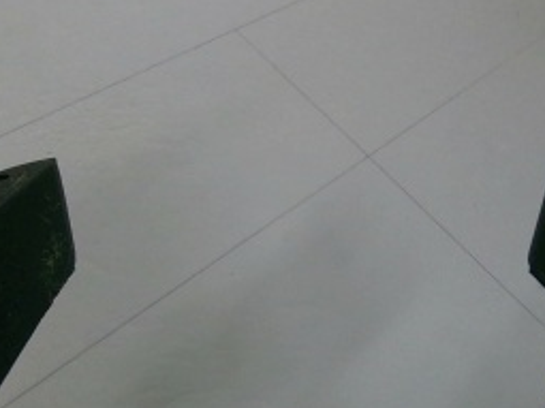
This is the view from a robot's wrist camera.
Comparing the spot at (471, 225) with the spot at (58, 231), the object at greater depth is the spot at (471, 225).
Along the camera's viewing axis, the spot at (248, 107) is 20.2 cm out.
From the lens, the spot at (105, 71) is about 20.3 cm away.
